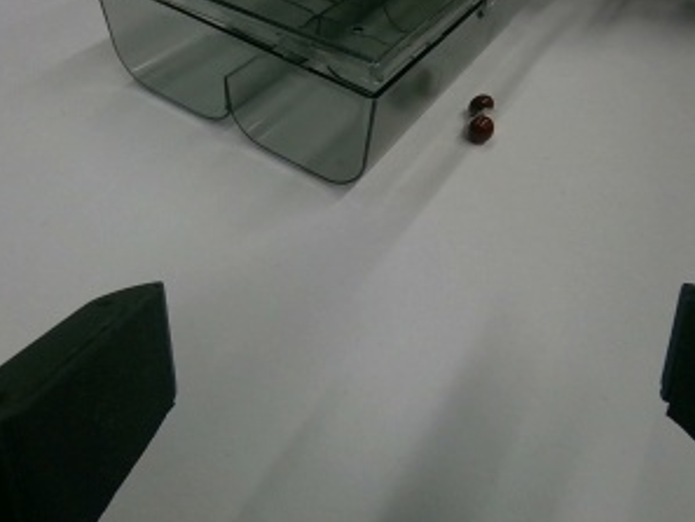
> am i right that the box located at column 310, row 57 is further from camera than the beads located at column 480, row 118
No.
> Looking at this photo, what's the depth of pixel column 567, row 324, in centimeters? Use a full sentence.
The estimated depth of pixel column 567, row 324 from the camera is 17.3 cm.
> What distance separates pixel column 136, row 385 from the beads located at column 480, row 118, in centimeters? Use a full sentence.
distance from pixel column 136, row 385 to the beads located at column 480, row 118 is roughly 18.9 cm
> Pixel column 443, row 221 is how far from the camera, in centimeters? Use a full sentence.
From the lens, pixel column 443, row 221 is about 19.6 cm away.
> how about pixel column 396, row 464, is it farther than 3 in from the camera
Yes.
